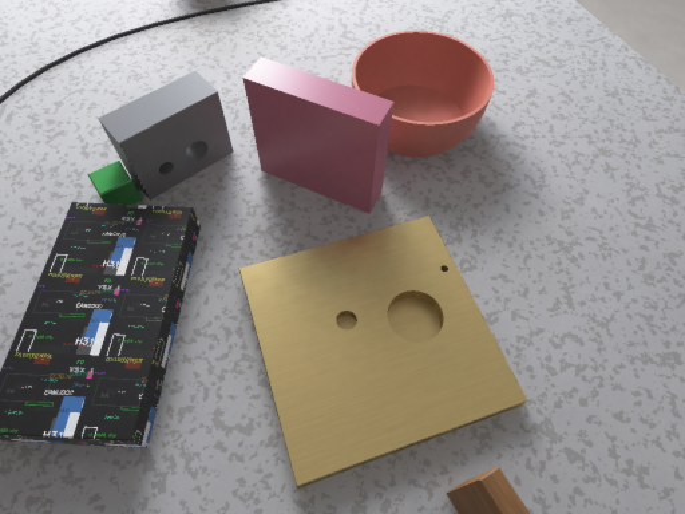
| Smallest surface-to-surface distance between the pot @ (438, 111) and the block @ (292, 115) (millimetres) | 31 |
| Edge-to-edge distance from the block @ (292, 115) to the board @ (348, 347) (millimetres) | 23 |
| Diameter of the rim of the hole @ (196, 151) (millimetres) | 20 |
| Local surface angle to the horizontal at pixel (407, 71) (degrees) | 67 |
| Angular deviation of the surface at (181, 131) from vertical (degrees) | 0 |
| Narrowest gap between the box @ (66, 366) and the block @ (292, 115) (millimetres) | 70 |
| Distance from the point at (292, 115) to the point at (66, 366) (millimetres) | 211 |
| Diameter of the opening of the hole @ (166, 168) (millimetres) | 12 |
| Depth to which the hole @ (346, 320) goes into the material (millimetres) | 8 |
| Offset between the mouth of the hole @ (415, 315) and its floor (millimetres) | 11 |
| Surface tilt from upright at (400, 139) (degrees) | 10 |
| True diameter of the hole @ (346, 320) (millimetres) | 14 |
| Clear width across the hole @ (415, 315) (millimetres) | 37 |
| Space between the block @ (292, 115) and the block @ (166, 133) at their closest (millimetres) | 32 |
